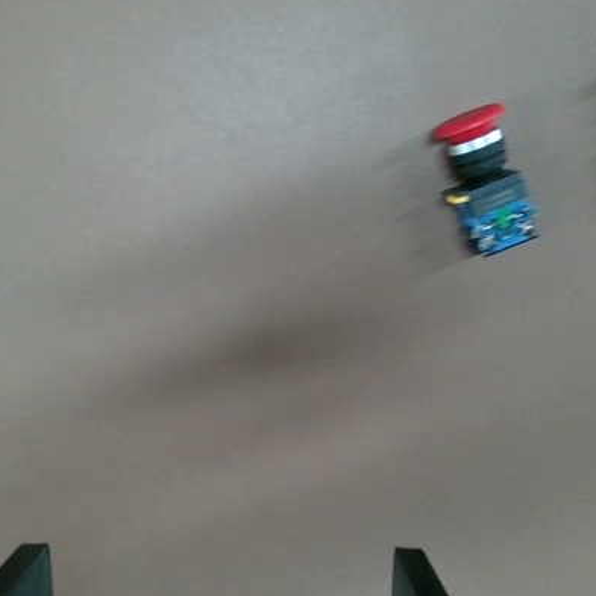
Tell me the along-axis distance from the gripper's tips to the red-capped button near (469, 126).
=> 16.8 cm
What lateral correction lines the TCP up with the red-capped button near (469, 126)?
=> 12.1 cm right
